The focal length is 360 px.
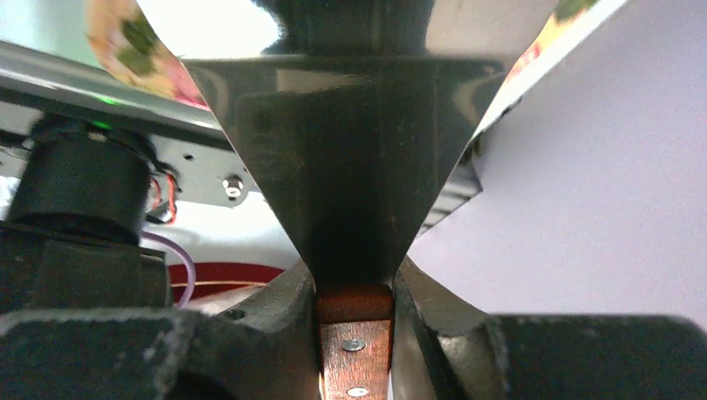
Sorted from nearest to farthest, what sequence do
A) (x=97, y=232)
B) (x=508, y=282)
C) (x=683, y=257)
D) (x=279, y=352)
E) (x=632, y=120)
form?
1. (x=279, y=352)
2. (x=97, y=232)
3. (x=683, y=257)
4. (x=632, y=120)
5. (x=508, y=282)

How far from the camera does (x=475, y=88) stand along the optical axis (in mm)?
63

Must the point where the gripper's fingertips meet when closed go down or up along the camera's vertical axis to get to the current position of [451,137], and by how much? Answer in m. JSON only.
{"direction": "up", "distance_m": 0.030}

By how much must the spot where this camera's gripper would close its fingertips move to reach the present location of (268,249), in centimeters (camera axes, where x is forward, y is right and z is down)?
(23.9, -9.4, 3.5)

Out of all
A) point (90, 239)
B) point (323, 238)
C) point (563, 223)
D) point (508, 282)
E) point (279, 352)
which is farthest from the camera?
point (508, 282)

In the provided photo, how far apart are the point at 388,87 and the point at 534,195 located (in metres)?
0.29

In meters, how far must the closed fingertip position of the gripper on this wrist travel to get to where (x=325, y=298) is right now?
0.06

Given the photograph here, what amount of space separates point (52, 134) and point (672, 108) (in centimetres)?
37.7

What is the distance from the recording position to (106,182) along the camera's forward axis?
19.4cm

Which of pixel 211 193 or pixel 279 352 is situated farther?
pixel 211 193

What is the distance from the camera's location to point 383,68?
60mm

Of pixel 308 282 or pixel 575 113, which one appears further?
pixel 575 113

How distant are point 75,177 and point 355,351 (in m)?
0.18

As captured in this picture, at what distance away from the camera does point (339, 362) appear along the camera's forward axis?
107 millimetres

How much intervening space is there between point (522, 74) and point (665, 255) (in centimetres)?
14.6

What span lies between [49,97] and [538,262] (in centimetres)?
35.3

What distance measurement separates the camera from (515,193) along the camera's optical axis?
0.32 m

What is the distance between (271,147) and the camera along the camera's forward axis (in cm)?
6.9

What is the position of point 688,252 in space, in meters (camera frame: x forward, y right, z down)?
(0.215, 0.201, 0.031)

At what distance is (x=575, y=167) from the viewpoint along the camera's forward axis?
27.9cm

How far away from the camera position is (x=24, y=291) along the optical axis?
0.13 metres

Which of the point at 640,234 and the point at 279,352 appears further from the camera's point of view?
the point at 640,234

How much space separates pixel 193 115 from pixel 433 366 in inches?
8.76

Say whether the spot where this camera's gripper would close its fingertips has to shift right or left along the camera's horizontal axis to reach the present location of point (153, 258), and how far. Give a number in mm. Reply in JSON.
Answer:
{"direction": "left", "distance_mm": 100}

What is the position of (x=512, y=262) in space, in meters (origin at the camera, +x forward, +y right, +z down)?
(0.315, 0.138, 0.053)

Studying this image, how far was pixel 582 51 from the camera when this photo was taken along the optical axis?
28.5cm

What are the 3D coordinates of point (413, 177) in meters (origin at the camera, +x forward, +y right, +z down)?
(0.075, 0.012, -0.005)
